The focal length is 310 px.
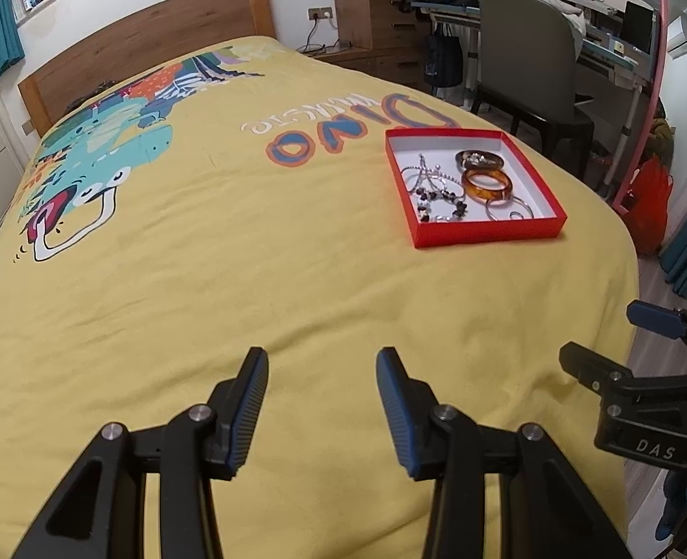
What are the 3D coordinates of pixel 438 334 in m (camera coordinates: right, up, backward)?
(0.082, -0.047, -0.253)

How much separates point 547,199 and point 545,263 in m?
0.10

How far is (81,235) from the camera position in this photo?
0.39 m

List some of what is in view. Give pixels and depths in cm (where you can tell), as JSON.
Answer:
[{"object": "shallow red box", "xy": [485, 236], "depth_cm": 31.1}, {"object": "amber bangle", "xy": [487, 185]}, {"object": "wooden headboard", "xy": [147, 43], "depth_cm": 102.9}]

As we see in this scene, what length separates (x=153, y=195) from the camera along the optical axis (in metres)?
0.42

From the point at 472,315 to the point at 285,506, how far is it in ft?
0.73

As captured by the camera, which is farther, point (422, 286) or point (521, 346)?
point (422, 286)

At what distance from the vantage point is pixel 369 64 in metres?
1.48

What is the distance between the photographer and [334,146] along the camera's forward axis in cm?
45.6

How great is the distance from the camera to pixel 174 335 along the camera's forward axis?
0.27m

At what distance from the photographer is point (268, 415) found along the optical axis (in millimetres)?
223

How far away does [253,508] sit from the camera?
0.571ft

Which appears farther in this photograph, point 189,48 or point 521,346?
point 189,48

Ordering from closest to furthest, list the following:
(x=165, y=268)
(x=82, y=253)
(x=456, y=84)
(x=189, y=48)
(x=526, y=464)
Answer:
1. (x=526, y=464)
2. (x=165, y=268)
3. (x=82, y=253)
4. (x=189, y=48)
5. (x=456, y=84)

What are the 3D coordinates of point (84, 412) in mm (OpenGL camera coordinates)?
(-277, -147, -218)

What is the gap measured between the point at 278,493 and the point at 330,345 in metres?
0.13

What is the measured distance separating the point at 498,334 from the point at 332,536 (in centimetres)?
21.5

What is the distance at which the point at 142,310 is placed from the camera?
0.29 m
